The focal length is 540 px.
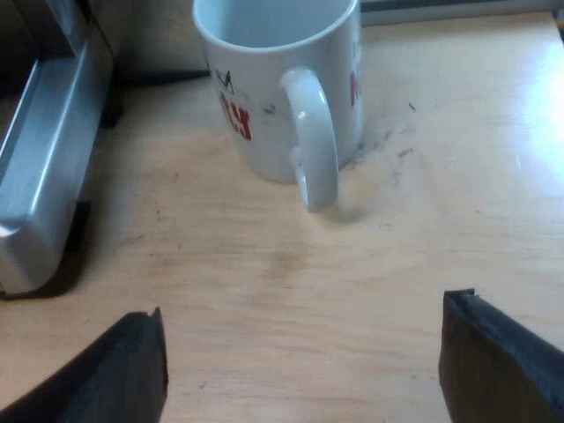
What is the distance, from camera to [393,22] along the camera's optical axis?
39.0cm

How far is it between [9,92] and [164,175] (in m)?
0.10

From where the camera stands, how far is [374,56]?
14.75 inches

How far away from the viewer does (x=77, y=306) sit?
29.0 centimetres

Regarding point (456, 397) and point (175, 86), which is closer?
point (456, 397)

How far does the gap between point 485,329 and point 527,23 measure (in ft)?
1.15

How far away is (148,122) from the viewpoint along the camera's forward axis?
0.36 m

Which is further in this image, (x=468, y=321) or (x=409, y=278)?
(x=409, y=278)

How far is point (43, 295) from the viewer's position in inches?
11.66

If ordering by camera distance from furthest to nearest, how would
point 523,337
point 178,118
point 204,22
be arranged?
point 178,118 > point 204,22 > point 523,337

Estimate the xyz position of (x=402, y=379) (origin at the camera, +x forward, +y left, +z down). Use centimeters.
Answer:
(24.6, -5.1, 7.2)

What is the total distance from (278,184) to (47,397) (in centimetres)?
25.2

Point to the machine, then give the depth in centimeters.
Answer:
(44, 176), 28.1 centimeters

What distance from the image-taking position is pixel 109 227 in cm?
31.8

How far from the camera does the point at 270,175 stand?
320 millimetres

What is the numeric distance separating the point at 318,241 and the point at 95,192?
14.4 cm

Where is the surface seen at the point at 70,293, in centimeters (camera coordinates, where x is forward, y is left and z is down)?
(29.5, 12.0, 3.9)

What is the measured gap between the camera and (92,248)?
31.0 cm
